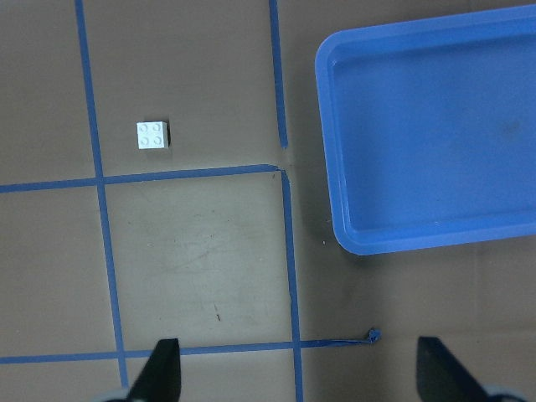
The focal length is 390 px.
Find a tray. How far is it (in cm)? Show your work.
Pixel: (427, 100)
Opposite edges: (423, 19), (449, 244)
Span in the image = sqrt((449 - 423)^2 + (244 - 19)^2) = 226 px
Real span ≈ 26.3 cm
Depth = focal length * real span / span in the image = 390 * 26.3 / 226 = 45.4 cm
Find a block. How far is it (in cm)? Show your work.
Pixel: (152, 133)
Opposite edges: (137, 136), (166, 134)
Span in the image = sqrt((166 - 137)^2 + (136 - 134)^2) = 29 px
Real span ≈ 3.7 cm
Depth = focal length * real span / span in the image = 390 * 3.7 / 29 = 49.8 cm
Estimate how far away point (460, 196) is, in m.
0.493
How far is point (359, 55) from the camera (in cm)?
47.4
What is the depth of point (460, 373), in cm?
11.8
